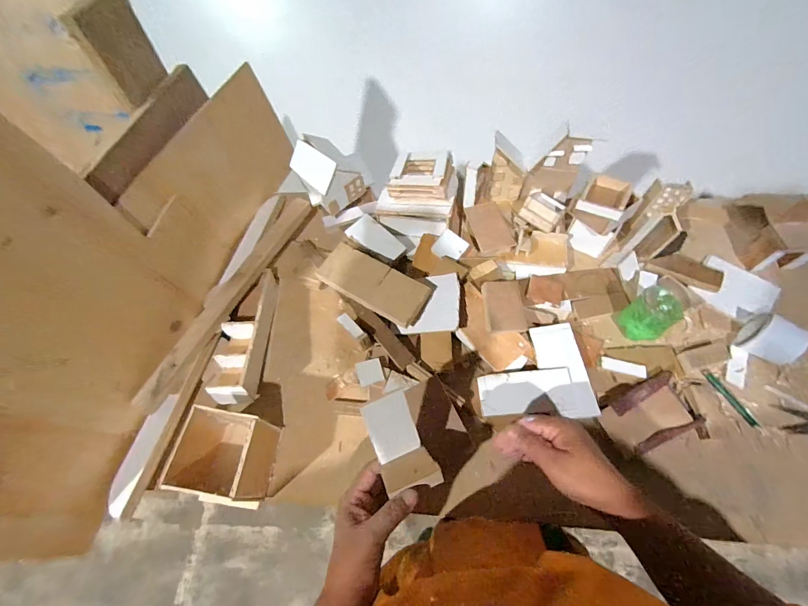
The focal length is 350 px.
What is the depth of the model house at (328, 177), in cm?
57.1
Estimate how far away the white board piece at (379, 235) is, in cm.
59.5
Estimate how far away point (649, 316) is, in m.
0.47
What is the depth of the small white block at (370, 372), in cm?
50.1
